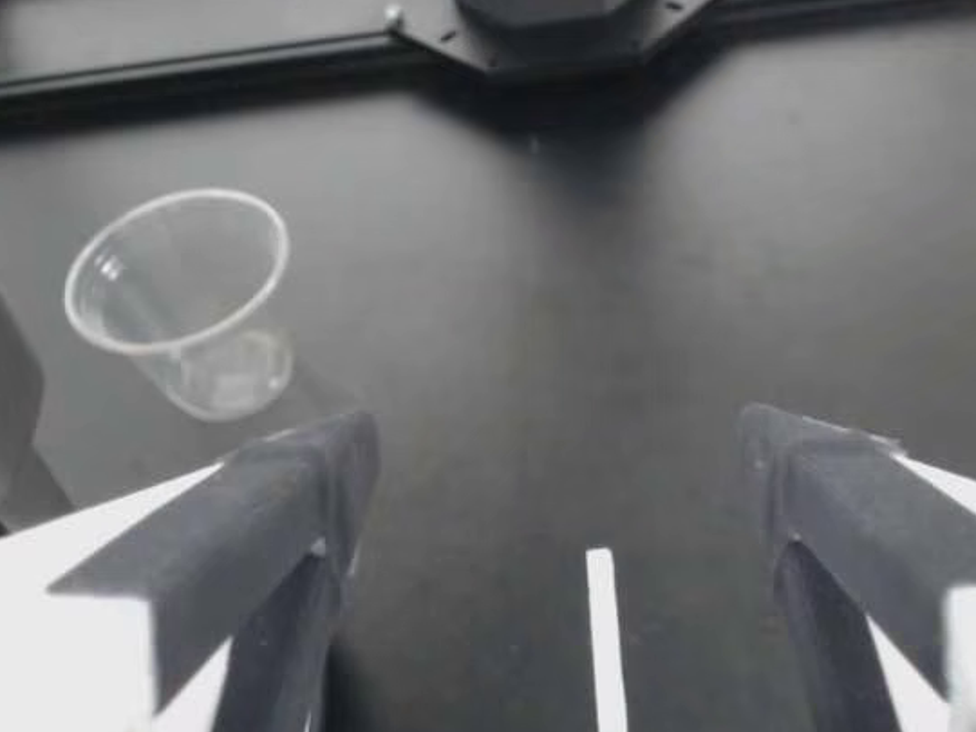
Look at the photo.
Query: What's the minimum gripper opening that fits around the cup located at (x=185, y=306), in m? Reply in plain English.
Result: For the cup located at (x=185, y=306), the width is 0.080 m.
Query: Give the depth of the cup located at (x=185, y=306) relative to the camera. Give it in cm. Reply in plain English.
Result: The estimated depth of the cup located at (x=185, y=306) from the camera is 53.8 cm.
